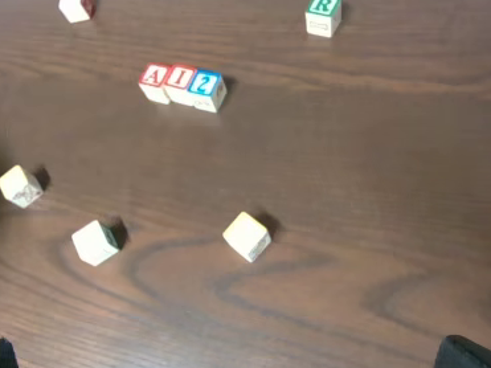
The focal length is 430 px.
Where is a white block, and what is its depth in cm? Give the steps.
Pixel: (19, 184)
Edge pixels: (6, 174), (33, 201)
Apparent size = √((33 - 6)² + (201 - 174)²) = 38 px
True size ≈ 4.1 cm
Distance = focal length × true size / apparent size = 430 × 4.1 / 38 = 46.4 cm
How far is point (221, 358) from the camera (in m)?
0.38
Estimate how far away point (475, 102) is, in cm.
40.6
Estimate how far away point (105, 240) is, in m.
0.42
